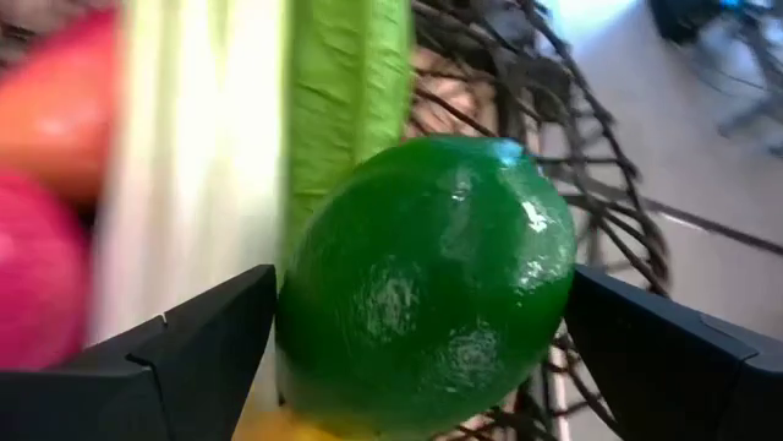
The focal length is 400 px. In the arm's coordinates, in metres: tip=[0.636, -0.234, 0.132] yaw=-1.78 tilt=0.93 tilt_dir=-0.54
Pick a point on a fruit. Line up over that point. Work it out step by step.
Fruit: at (428, 283)
Where the gripper would land: (431, 292)
Gap right in the picture ≈ -0.016 m
Gap up in the picture ≈ -0.008 m (as if seen from straight overhead; perspective puts the point's pixel above the landing spot)
Picture right, in the arm's axes = (cos(yaw), sin(yaw)) = (cos(-1.78), sin(-1.78)) = (-0.208, -0.978)
Picture up, in the arm's axes = (-sin(yaw), cos(yaw)) = (0.978, -0.208)
Move = gap right · picture right + gap up · picture up = -0.016 · (-0.208, -0.978) + (-0.008) · (0.978, -0.208) = (-0.004, 0.017) m
New position = tip + move = (0.636, -0.234) + (-0.004, 0.017) = (0.632, -0.217) m
Distance to move = √((-0.004)² + 0.017²) = 0.017 m
Lined up before moving (within 0.02 m)? 0.017 < 0.02, so yes
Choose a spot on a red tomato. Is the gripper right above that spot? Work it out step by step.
Red tomato: at (58, 90)
Where the gripper would land: (431, 292)
Gap right in the picture ≈ -0.111 m
Gap up in the picture ≈ 0.058 m
Picture right, in the arm's axes = (cos(yaw), sin(yaw)) = (cos(-1.78), sin(-1.78)) = (-0.208, -0.978)
Picture up, in the arm's axes = (-sin(yaw), cos(yaw)) = (0.978, -0.208)
Move = gap right · picture right + gap up · picture up = -0.111 · (-0.208, -0.978) + 0.058 · (0.978, -0.208) = (0.080, 0.096) m
New position = tip + move = (0.636, -0.234) + (0.080, 0.096) = (0.716, -0.138) m
Distance to move = √(0.080² + 0.096²) = 0.125 m
Lined up (within 0.02 m)? 0.125 ≥ 0.02, so no
